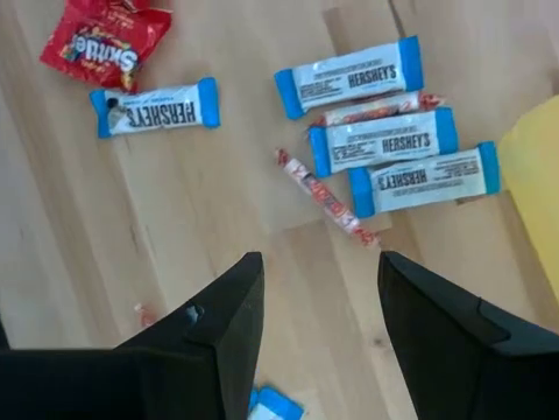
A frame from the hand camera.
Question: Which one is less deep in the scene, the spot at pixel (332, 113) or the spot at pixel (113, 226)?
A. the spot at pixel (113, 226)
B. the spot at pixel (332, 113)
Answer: B.

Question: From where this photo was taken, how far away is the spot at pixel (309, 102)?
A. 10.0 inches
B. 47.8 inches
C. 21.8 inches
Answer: A.

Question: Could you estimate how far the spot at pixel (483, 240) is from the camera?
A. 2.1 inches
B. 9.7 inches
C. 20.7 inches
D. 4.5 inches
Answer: B.

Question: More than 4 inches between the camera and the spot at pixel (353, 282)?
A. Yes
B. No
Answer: A.

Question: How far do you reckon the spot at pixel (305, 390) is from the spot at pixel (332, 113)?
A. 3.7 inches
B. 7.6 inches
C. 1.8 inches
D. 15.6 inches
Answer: B.

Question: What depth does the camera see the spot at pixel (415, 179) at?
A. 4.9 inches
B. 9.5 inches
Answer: B.

